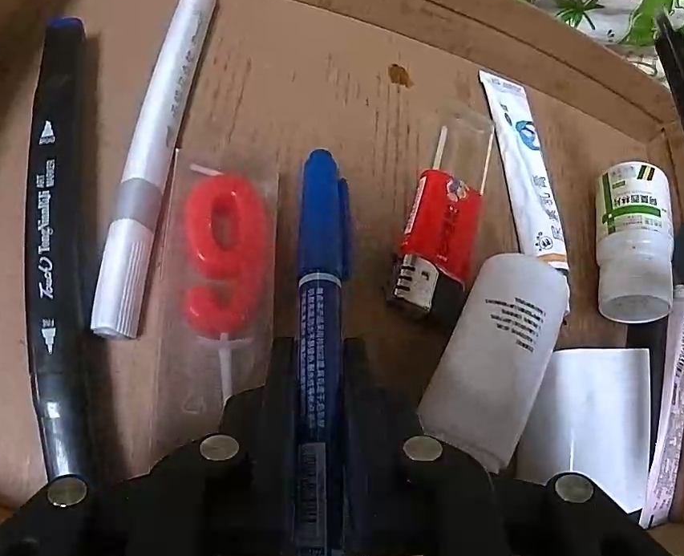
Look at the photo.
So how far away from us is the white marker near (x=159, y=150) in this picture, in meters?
roughly 0.126 m
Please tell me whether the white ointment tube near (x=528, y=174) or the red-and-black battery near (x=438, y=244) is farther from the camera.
the white ointment tube
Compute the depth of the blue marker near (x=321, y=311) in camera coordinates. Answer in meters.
roughly 0.116 m
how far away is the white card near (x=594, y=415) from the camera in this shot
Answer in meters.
roughly 0.131 m
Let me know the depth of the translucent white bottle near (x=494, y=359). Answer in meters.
roughly 0.124 m
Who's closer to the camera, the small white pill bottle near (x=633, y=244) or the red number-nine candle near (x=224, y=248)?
the red number-nine candle
